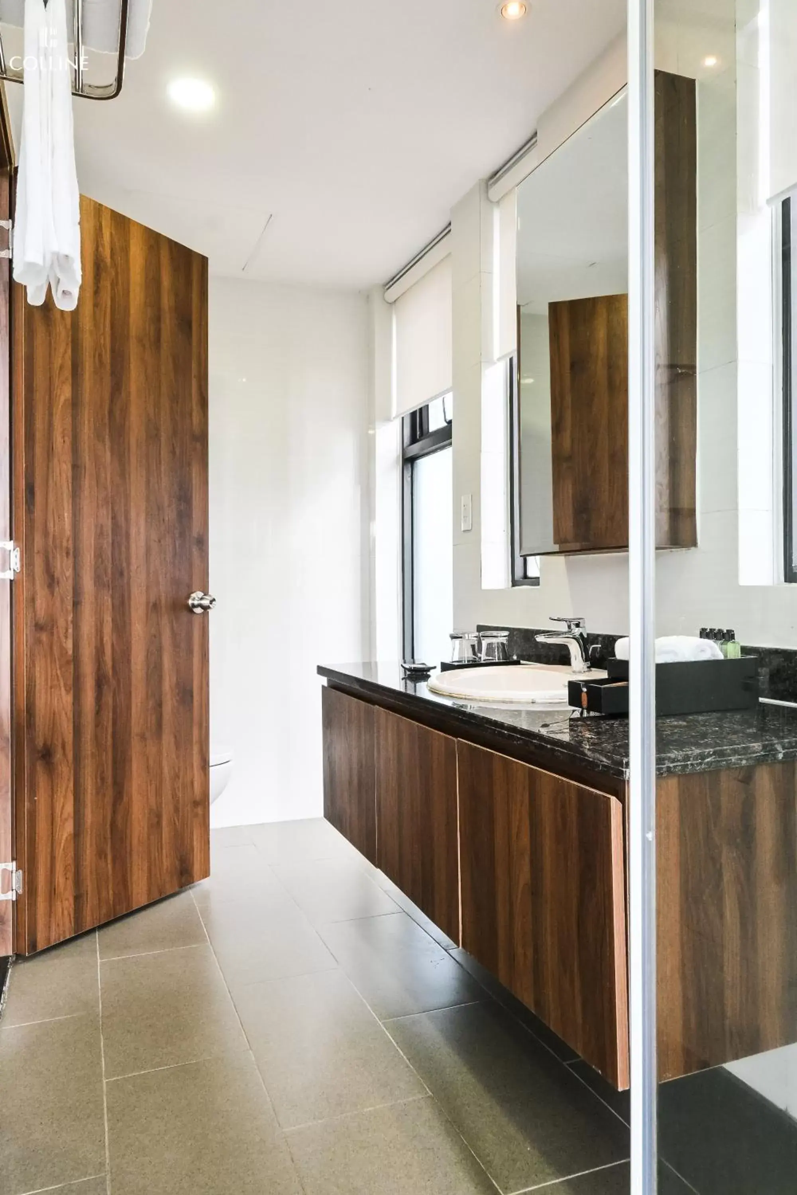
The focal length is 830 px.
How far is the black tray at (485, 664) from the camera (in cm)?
242.8
